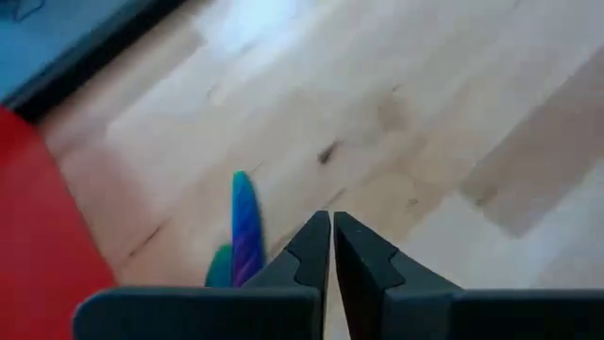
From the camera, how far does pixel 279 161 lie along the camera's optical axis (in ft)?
0.756

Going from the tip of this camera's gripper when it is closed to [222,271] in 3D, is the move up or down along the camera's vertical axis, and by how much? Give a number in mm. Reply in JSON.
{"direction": "down", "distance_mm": 48}

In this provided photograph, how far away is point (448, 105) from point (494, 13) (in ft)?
0.302

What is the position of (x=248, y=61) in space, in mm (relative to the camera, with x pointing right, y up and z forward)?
(-49, 98, 269)

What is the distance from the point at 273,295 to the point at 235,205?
0.196m

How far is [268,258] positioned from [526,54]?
0.783 feet

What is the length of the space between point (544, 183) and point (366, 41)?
166mm

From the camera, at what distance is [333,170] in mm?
220

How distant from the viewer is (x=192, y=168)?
242 mm

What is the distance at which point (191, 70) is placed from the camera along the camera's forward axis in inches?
10.96

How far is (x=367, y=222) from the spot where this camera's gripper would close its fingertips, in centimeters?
10.0

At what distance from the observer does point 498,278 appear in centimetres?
17.8

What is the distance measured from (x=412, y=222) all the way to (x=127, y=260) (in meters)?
0.205

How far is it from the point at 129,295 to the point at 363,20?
27.9 centimetres

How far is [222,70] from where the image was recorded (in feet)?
0.891

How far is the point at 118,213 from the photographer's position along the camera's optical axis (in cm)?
24.0

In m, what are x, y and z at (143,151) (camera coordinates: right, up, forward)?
(-0.135, 0.018, 0.256)

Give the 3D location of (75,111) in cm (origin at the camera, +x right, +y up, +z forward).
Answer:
(-21.7, 5.8, 28.7)

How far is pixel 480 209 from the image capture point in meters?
0.193

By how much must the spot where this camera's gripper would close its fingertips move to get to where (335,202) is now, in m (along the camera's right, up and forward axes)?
(0.011, -0.001, 0.102)

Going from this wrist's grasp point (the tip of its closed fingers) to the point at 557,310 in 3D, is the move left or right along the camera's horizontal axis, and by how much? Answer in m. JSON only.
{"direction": "right", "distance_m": 0.019}

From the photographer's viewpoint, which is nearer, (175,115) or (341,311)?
(341,311)

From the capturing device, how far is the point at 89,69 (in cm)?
30.3

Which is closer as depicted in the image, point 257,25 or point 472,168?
point 472,168
